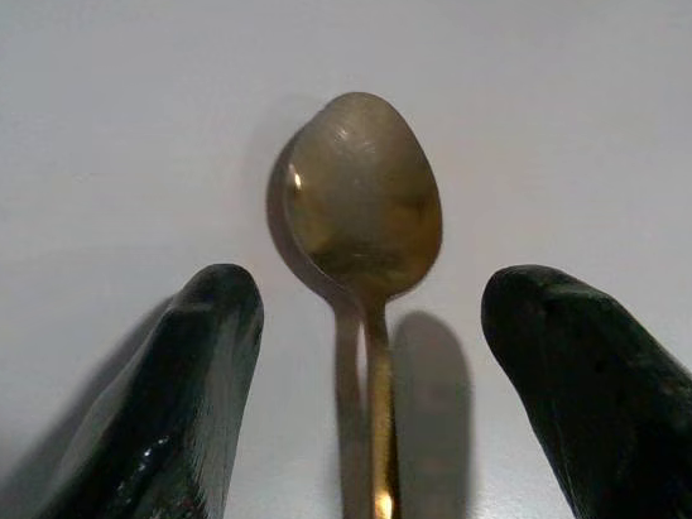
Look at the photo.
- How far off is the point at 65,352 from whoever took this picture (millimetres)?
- About 102 mm.
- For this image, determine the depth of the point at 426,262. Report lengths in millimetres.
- About 121 mm.
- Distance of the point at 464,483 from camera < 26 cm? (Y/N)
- Y.
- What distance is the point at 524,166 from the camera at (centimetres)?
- About 15.4 cm.
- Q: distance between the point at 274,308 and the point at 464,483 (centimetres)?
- About 5.5 cm.
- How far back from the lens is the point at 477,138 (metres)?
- About 0.154 m.
